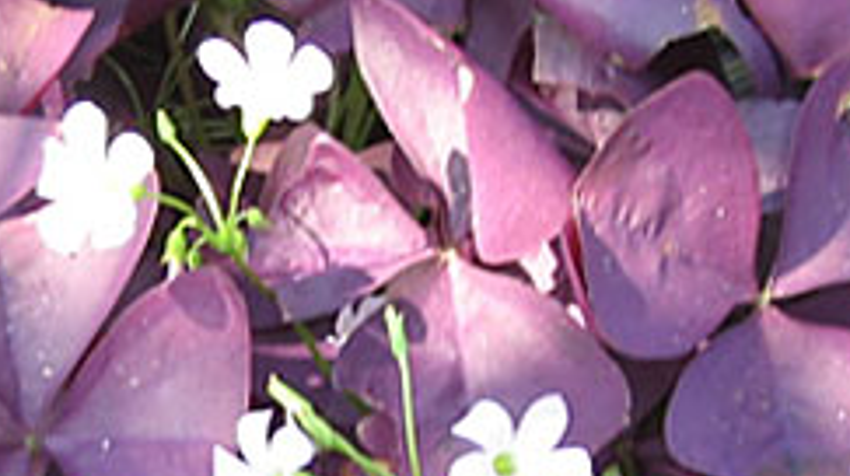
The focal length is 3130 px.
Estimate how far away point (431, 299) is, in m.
0.462
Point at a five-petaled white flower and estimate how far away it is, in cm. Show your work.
Position in the image: (89, 183)
Edge pixels: (82, 250), (99, 110)
Size in the image = √((99 − 82)² + (250 − 110)²) = 141 px
True size ≈ 2.1 cm
Depth = focal length × true size ÷ size in the image = 3130 × 2.1 ÷ 141 = 46.6 cm
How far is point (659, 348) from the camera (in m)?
0.458
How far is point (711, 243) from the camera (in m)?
0.466
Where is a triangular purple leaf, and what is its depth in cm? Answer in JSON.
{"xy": [159, 414], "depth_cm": 45.5}
